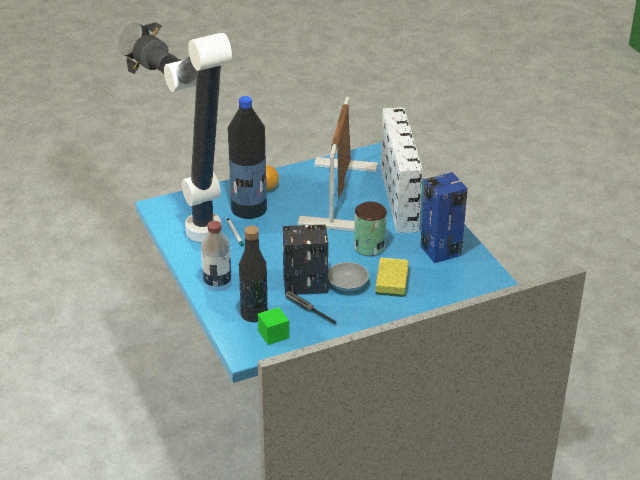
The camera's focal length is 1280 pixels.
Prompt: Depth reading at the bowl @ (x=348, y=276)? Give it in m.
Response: around 2.92 metres

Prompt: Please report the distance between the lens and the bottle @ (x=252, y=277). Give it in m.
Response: around 2.72 metres

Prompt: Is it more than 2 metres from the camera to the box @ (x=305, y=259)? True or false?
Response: true

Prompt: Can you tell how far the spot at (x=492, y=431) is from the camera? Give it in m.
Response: around 2.82 metres

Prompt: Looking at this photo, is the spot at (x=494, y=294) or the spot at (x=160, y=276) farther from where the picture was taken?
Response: the spot at (x=160, y=276)

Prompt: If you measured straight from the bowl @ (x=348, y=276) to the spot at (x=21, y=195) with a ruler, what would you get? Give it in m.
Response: around 1.72 metres

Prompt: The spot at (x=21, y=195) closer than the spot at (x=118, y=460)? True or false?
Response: false

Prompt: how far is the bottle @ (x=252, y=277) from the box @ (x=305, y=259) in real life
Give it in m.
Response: around 0.15 metres

